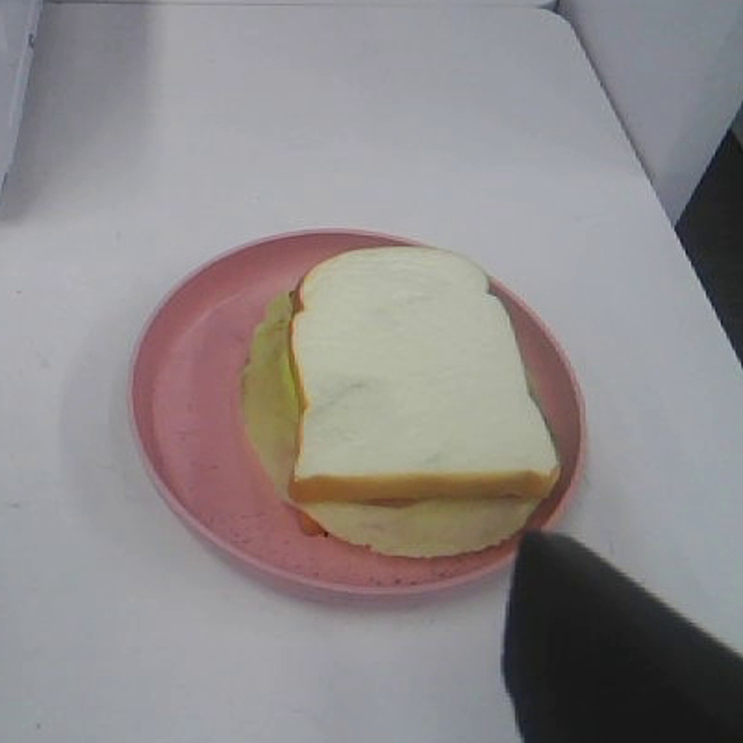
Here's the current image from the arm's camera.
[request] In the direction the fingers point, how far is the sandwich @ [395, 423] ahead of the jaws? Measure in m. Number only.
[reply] 0.26
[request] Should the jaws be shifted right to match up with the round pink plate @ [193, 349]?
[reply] no
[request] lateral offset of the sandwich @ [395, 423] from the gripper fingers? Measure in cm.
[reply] 7 to the right
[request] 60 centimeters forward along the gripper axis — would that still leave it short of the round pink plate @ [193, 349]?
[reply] no
